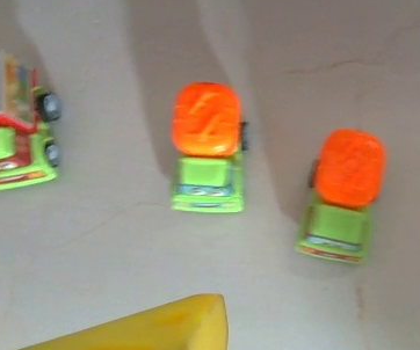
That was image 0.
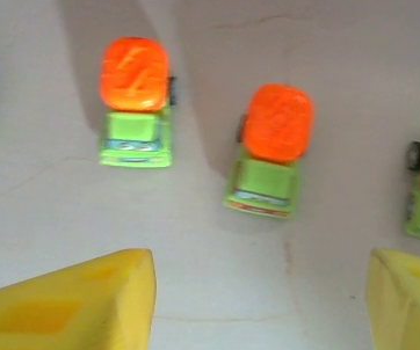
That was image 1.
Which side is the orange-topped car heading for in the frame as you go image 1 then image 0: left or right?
right
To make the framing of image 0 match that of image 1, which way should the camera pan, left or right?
right
